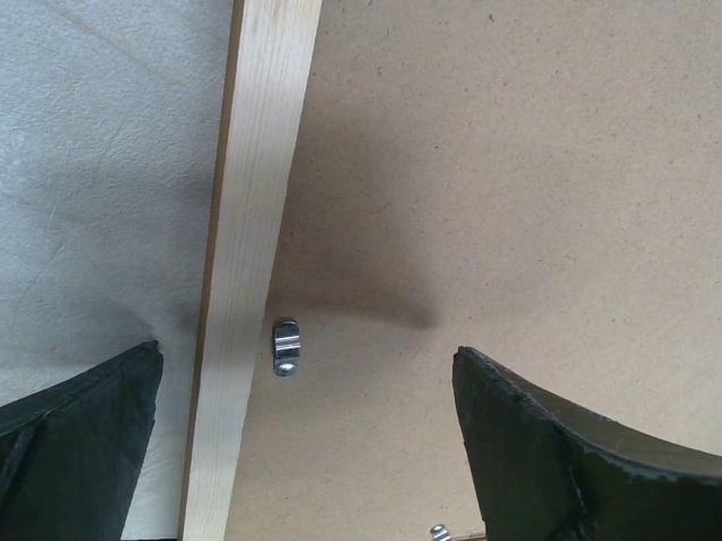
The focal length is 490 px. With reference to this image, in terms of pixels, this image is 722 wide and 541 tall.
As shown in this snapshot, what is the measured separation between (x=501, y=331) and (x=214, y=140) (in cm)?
11.8

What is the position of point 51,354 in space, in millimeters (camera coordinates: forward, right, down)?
(135, -90, 24)

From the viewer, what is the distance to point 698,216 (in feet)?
0.574

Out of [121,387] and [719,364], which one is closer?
[121,387]

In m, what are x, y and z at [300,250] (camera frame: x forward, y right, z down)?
(0.137, -0.017, -0.006)

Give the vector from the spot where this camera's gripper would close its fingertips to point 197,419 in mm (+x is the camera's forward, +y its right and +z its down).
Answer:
(3, -35, 22)

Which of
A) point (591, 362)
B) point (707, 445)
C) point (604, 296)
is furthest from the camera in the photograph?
point (707, 445)

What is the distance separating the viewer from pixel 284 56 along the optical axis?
10.7 centimetres

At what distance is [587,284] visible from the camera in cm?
17.6

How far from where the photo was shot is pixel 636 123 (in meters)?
0.144

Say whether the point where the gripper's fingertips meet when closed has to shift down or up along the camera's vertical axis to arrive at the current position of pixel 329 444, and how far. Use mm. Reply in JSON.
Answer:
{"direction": "down", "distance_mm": 40}

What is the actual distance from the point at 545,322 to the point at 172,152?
0.140 metres

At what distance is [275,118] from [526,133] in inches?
2.69

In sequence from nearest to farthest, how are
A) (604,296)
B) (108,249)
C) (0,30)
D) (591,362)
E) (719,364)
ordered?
1. (0,30)
2. (108,249)
3. (604,296)
4. (591,362)
5. (719,364)

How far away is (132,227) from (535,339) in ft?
0.473

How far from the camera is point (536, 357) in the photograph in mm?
190

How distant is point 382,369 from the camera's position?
170 millimetres

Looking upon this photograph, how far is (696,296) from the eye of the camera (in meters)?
0.200

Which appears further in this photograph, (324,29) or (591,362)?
(591,362)

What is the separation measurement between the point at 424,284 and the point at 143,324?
0.284 feet

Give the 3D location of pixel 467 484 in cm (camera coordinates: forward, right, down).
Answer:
(22.3, 4.8, 9.8)

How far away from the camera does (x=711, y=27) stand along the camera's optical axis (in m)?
0.135

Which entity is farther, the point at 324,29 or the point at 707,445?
the point at 707,445

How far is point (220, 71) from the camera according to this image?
111 millimetres

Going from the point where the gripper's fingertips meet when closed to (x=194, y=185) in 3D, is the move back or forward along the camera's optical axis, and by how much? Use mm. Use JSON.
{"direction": "back", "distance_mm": 25}

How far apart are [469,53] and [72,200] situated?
4.15 inches

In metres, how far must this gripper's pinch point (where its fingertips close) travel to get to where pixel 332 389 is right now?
0.026
